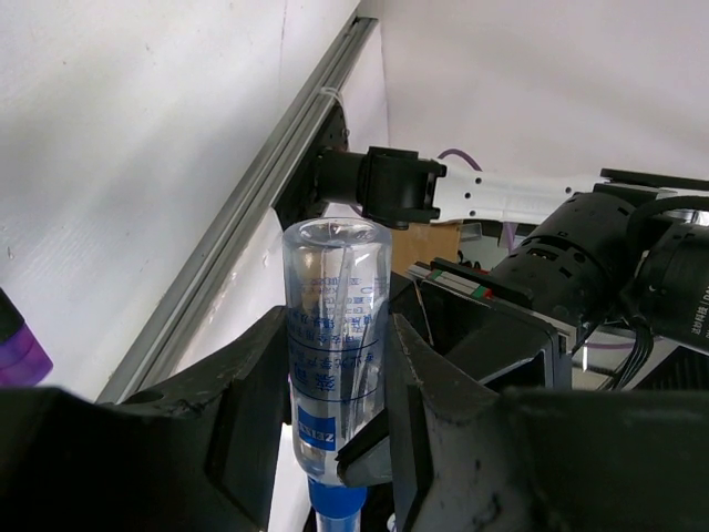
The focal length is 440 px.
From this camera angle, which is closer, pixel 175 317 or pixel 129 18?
pixel 129 18

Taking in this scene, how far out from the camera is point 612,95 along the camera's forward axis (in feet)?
2.06

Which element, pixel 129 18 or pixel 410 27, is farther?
pixel 410 27

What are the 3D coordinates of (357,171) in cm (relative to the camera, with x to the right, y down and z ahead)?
(0.3, -11.2, 49.2)

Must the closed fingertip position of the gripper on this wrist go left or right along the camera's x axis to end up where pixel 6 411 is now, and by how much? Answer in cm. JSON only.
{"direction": "left", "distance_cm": 2.1}

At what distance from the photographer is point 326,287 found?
0.12m

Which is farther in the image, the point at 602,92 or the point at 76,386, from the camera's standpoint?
the point at 602,92

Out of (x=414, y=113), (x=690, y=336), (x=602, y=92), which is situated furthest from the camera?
(x=414, y=113)

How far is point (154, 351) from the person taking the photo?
1.066ft

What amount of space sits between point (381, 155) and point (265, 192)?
5.13 inches

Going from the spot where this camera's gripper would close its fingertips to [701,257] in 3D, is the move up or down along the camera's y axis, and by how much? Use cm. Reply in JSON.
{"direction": "up", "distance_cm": 2.2}

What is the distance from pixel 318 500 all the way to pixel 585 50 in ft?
2.21

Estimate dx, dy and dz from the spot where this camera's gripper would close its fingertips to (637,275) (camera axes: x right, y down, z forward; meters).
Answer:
(0.142, -0.014, 0.058)

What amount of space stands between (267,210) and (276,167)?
0.156 ft

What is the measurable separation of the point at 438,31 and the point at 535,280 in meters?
0.57

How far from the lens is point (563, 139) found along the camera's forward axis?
704mm

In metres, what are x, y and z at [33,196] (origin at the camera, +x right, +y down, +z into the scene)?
(-0.160, -0.037, 0.214)

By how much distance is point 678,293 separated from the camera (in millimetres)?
190

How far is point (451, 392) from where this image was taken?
7.7 cm

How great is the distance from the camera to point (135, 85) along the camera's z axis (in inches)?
10.28

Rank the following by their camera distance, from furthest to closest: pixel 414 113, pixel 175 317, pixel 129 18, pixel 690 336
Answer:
pixel 414 113, pixel 175 317, pixel 129 18, pixel 690 336

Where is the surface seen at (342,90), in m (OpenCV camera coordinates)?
(-0.015, -0.234, 0.565)

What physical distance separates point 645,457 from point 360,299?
100 millimetres

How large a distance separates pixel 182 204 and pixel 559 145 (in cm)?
63.2

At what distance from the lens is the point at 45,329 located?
0.23 meters

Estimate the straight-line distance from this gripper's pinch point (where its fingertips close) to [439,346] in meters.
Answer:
0.07

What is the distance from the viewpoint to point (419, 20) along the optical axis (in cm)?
63.7
